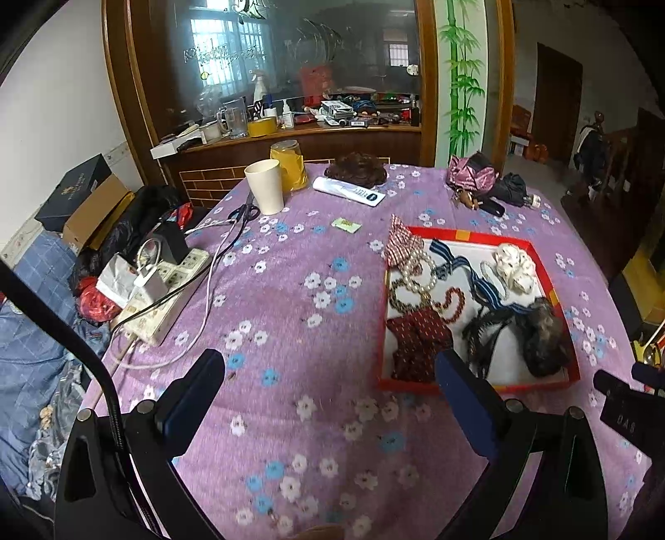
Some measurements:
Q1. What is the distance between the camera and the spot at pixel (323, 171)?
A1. Approximately 64.0 centimetres.

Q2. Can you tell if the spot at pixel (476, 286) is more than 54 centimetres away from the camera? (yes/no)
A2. No

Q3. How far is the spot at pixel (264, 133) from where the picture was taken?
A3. Its depth is about 75.4 centimetres.

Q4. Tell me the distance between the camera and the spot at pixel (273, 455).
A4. 20.7 centimetres or so.

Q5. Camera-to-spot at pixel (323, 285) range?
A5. The camera is 36.3 centimetres from the spot at pixel (323, 285).

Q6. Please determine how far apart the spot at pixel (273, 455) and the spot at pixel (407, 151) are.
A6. Around 85.9 centimetres.

